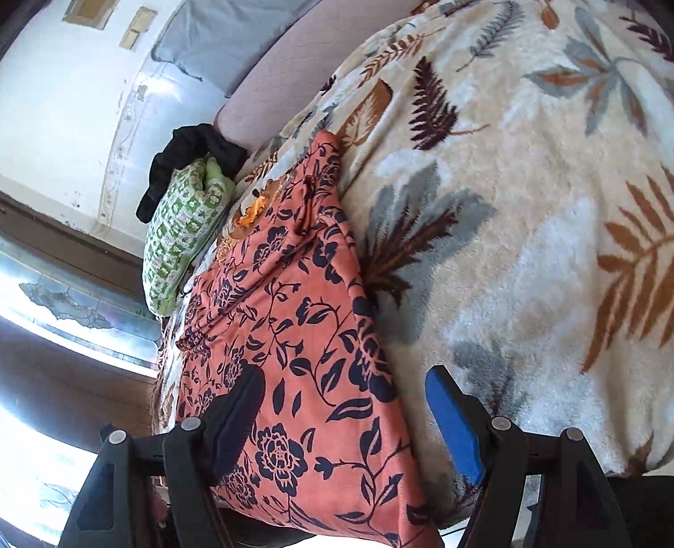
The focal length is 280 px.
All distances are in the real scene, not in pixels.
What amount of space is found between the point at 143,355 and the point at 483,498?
1.395 metres

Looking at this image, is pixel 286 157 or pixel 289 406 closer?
pixel 289 406

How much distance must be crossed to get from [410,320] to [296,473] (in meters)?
0.158

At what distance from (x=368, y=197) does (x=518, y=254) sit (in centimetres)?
16.8

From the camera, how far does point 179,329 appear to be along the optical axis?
709 mm

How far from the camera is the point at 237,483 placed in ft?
0.794

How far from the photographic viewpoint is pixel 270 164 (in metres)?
0.597

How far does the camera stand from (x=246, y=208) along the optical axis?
21.56 inches

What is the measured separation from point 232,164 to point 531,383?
2.504ft

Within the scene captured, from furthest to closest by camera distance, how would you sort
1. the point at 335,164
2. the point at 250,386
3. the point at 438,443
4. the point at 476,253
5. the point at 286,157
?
1. the point at 286,157
2. the point at 335,164
3. the point at 476,253
4. the point at 438,443
5. the point at 250,386

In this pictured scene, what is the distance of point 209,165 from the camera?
717mm

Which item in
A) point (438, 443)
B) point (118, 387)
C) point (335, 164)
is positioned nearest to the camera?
point (438, 443)

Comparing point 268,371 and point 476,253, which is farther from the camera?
point 268,371

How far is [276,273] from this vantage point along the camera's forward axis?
328 mm

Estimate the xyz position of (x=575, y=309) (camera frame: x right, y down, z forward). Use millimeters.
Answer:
(116, 15, 97)

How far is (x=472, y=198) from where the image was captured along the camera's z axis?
0.175m

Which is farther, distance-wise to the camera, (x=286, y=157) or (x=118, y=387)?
(x=118, y=387)

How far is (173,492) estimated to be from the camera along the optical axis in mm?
41

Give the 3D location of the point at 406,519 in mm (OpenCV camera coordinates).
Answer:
(39, 138, 107)

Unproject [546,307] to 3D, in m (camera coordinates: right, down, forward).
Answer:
(0.107, 0.015, 0.111)

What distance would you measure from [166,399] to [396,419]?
0.693 meters

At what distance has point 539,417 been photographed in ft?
0.303

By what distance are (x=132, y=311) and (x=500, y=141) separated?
4.833 ft
